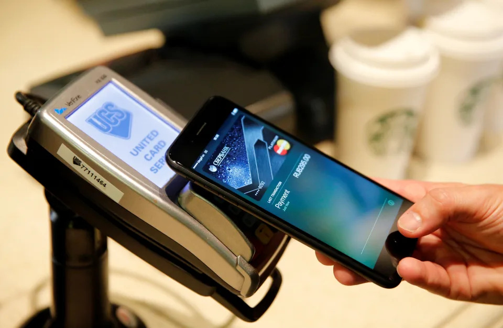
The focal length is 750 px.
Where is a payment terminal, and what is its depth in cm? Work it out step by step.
Pixel: (143, 188)
Edge pixels: (44, 105), (273, 297)
Size in pixels = √((273 − 44)² + (297 − 105)²) = 299 px
True size ≈ 15.5 cm
Depth = focal length × true size ÷ size in pixels = 750 × 15.5 ÷ 299 = 38.9 cm
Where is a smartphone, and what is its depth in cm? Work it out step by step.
Pixel: (294, 188)
Edge pixels: (187, 126), (411, 253)
Size in pixels = √((411 − 187)² + (253 − 126)²) = 257 px
True size ≈ 14.5 cm
Depth = focal length × true size ÷ size in pixels = 750 × 14.5 ÷ 257 = 42.3 cm
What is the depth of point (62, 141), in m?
0.38
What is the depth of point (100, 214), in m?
0.39
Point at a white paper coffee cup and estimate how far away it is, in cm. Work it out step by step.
Pixel: (380, 97)
Edge pixels: (370, 174), (390, 30)
Size in pixels = √((390 − 370)² + (174 − 30)²) = 145 px
True size ≈ 11.6 cm
Depth = focal length × true size ÷ size in pixels = 750 × 11.6 ÷ 145 = 60.0 cm
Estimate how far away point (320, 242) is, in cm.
40.7
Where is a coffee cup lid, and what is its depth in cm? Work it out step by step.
Pixel: (386, 57)
Edge pixels: (330, 53), (438, 61)
Size in pixels = √((438 − 330)² + (61 − 53)²) = 108 px
True size ≈ 8.4 cm
Depth = focal length × true size ÷ size in pixels = 750 × 8.4 ÷ 108 = 58.3 cm
